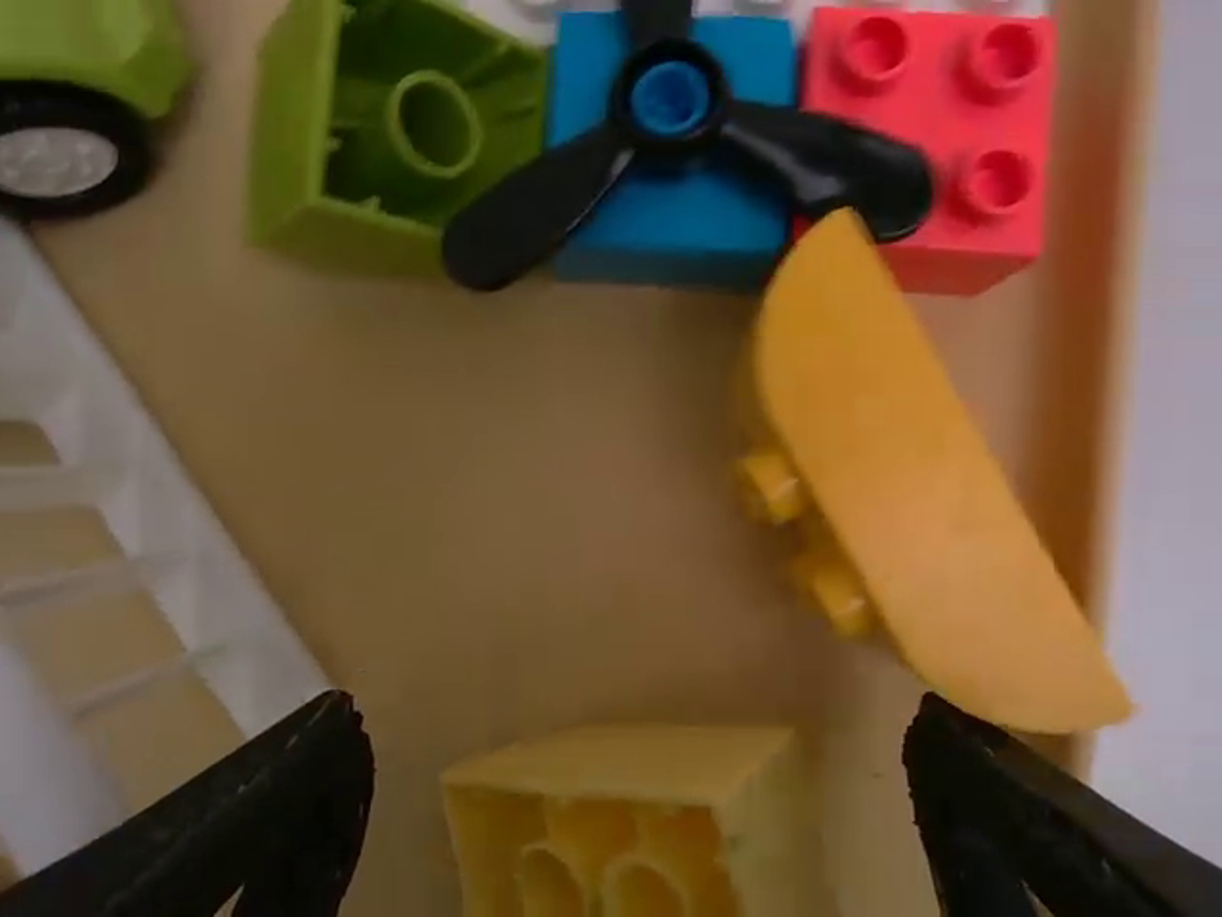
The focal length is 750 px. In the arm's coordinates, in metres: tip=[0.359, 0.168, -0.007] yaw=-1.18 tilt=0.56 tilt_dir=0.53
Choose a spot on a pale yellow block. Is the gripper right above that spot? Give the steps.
Pale yellow block: at (613, 820)
Going straight down, the gripper lands at: (632, 732)
Gap right in the picture ~ -0.002 m
Gap up in the picture ~ -0.009 m
Picture right, in the arm's axes = (cos(yaw), sin(yaw)) = (cos(-1.18), sin(-1.18)) = (0.381, -0.925)
Picture up, in the arm's axes = (-sin(yaw), cos(yaw)) = (0.925, 0.381)
Move = gap right * picture right + gap up * picture up = -0.002 * (0.381, -0.925) + (-0.009) * (0.925, 0.381) = (-0.009, -0.002) m
New position = tip + move = (0.359, 0.168) + (-0.009, -0.002) = (0.350, 0.166) m
Distance to move = sqrt((-0.009)**2 + (-0.002)**2) = 0.009 m
Lined up (within 0.02 m)? 0.009 < 0.02, so yes
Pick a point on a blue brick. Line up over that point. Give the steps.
Blue brick: at (697, 228)
Going straight down, the gripper lands at: (632, 732)
Gap right in the picture ~ 0.010 m
Gap up in the picture ~ 0.065 m
Picture right, in the arm's axes = (cos(yaw), sin(yaw)) = (cos(-1.18), sin(-1.18)) = (0.381, -0.925)
Picture up, in the arm's axes = (-sin(yaw), cos(yaw)) = (0.925, 0.381)
Move = gap right * picture right + gap up * picture up = 0.010 * (0.381, -0.925) + 0.065 * (0.925, 0.381) = (0.064, 0.016) m
New position = tip + move = (0.359, 0.168) + (0.064, 0.016) = (0.423, 0.184) m
Distance to move = sqrt(0.064**2 + 0.016**2) = 0.066 m
Lined up to begin with (within 0.02 m)? 0.066 >= 0.02, so no
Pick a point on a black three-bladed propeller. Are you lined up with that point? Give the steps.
Black three-bladed propeller: at (673, 109)
Going straight down, the gripper lands at: (632, 732)
Gap right in the picture ~ 0.006 m
Gap up in the picture ~ 0.078 m
Picture right, in the arm's axes = (cos(yaw), sin(yaw)) = (cos(-1.18), sin(-1.18)) = (0.381, -0.925)
Picture up, in the arm's axes = (-sin(yaw), cos(yaw)) = (0.925, 0.381)
Move = gap right * picture right + gap up * picture up = 0.006 * (0.381, -0.925) + 0.078 * (0.925, 0.381) = (0.074, 0.024) m
New position = tip + move = (0.359, 0.168) + (0.074, 0.024) = (0.433, 0.192) m
Distance to move = sqrt(0.074**2 + 0.024**2) = 0.078 m
Lined up (within 0.02 m)? 0.078 >= 0.02, so no
